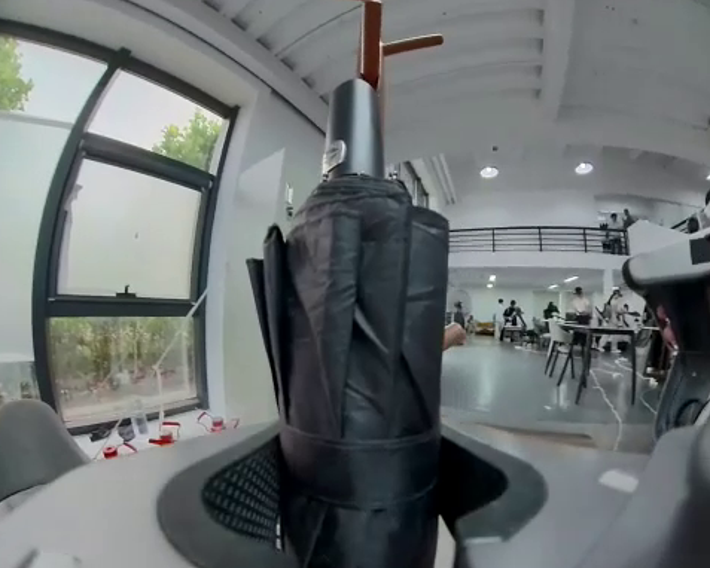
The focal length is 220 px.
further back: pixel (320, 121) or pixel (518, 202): Pixel (518, 202).
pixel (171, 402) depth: 1.10 metres.
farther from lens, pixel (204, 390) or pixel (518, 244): Pixel (518, 244).
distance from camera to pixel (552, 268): 6.06 metres.
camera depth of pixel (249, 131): 1.33 metres.
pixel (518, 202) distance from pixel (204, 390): 8.99 metres.
